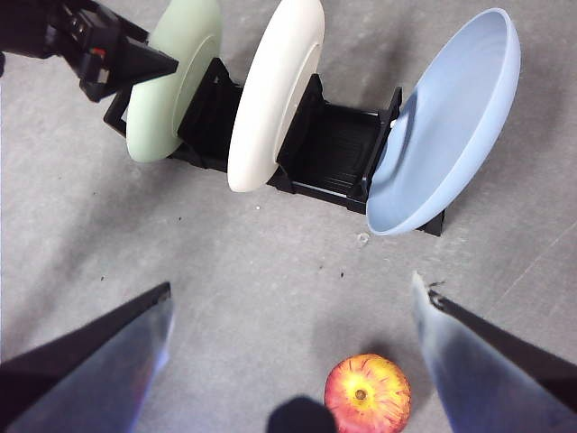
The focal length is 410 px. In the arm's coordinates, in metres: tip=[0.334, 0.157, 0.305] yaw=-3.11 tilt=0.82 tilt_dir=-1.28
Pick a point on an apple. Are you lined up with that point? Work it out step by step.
Apple: pixel (369, 393)
Going straight down, the gripper lands at: (366, 357)
Error right in the picture ≈ 0.001 m
Error up in the picture ≈ -0.028 m
Picture right, in the arm's axes = (cos(yaw), sin(yaw)) = (cos(-3.11), sin(-3.11)) = (-1.000, -0.032)
Picture up, in the arm's axes = (-sin(yaw), cos(yaw)) = (0.032, -1.000)
Move = error right × picture right + error up × picture up = 0.001 × (-1.000, -0.032) + (-0.028) × (0.032, -1.000) = (-0.002, 0.028) m
New position = tip + move = (0.334, 0.157) + (-0.002, 0.028) = (0.332, 0.185) m
Distance to move = √((-0.002)² + 0.028²) = 0.028 m
Lined up (within 0.02 m)? 0.028 ≥ 0.02, so no
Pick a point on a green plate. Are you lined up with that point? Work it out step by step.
Green plate: pixel (172, 81)
Going straight down, the gripper lands at: (366, 357)
Error right in the picture ≈ -0.161 m
Error up in the picture ≈ 0.247 m
Picture right, in the arm's axes = (cos(yaw), sin(yaw)) = (cos(-3.11), sin(-3.11)) = (-1.000, -0.032)
Picture up, in the arm's axes = (-sin(yaw), cos(yaw)) = (0.032, -1.000)
Move = error right × picture right + error up × picture up = -0.161 × (-1.000, -0.032) + 0.247 × (0.032, -1.000) = (0.169, -0.242) m
New position = tip + move = (0.334, 0.157) + (0.169, -0.242) = (0.503, -0.085) m
Distance to move = √(0.169² + (-0.242)²) = 0.295 m
Lined up (within 0.02 m)? 0.295 ≥ 0.02, so no
